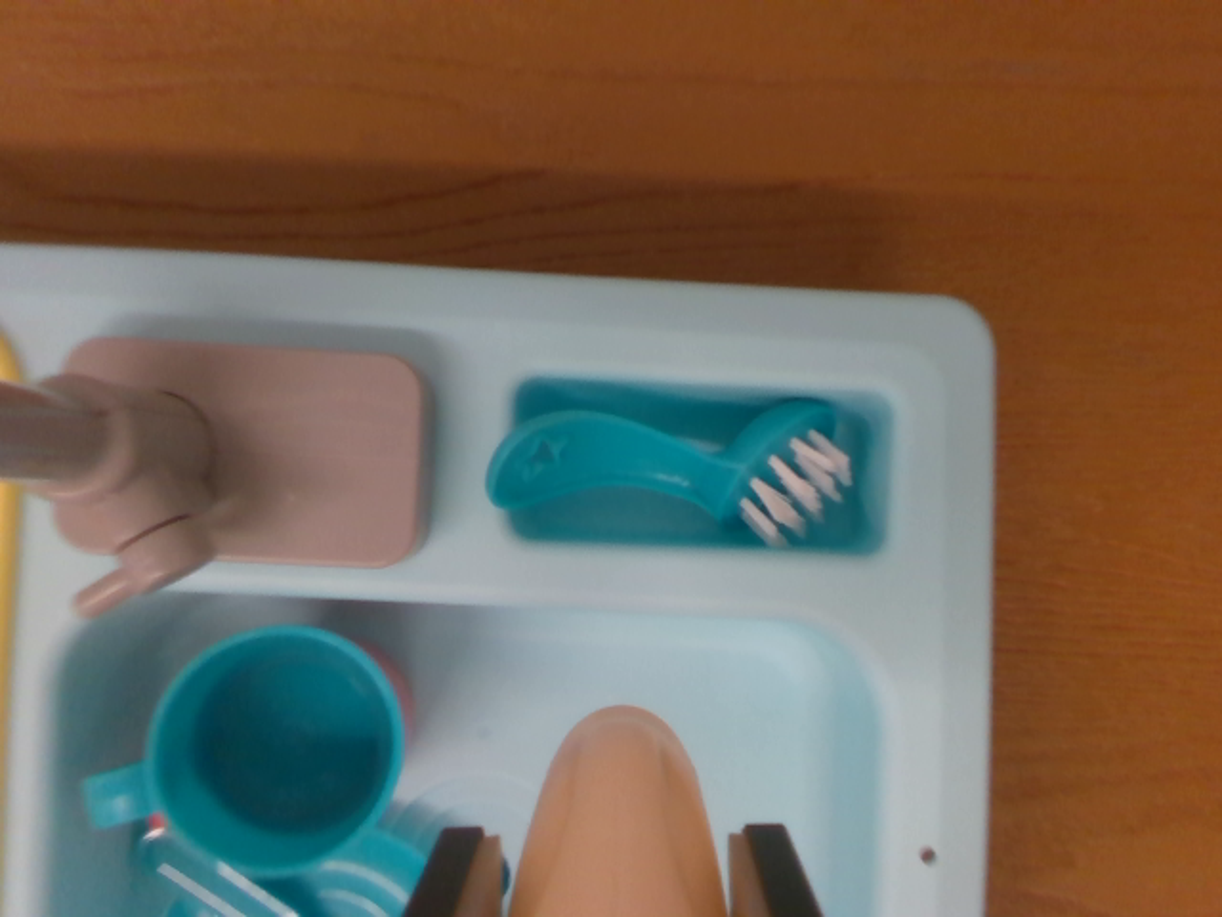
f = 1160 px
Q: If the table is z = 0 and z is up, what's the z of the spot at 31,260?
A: Around 3.9 inches.
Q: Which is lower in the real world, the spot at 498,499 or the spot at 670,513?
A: The spot at 670,513.
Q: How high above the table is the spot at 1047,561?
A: Around 0.0 inches.
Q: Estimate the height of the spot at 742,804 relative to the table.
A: Around 1.4 inches.
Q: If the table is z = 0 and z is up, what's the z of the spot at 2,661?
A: Around 4.0 inches.
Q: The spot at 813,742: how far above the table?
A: Around 1.5 inches.
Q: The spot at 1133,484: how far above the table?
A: Around 0.0 inches.
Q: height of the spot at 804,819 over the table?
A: Around 1.4 inches.
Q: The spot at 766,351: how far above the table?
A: Around 3.8 inches.
